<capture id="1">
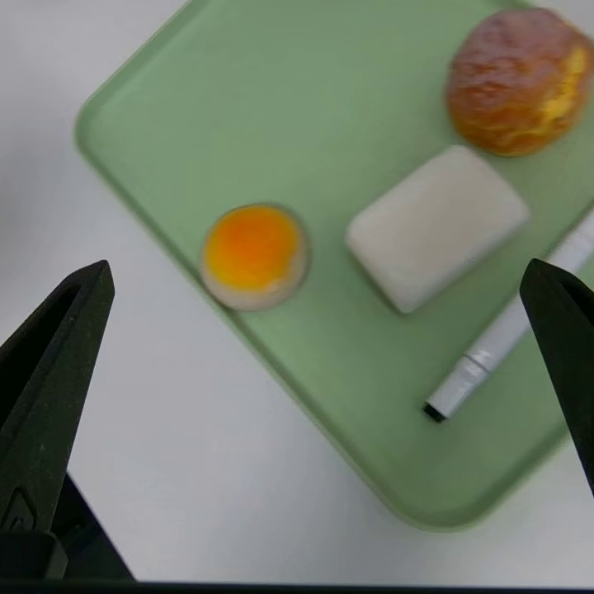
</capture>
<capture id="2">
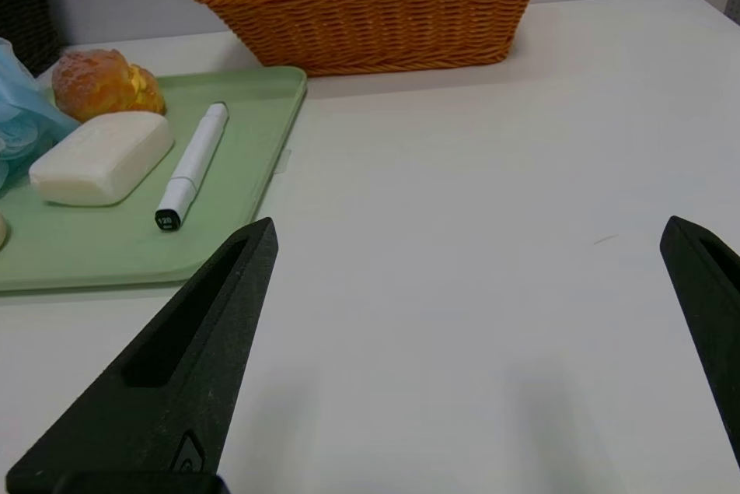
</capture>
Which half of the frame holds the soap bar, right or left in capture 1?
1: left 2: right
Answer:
2
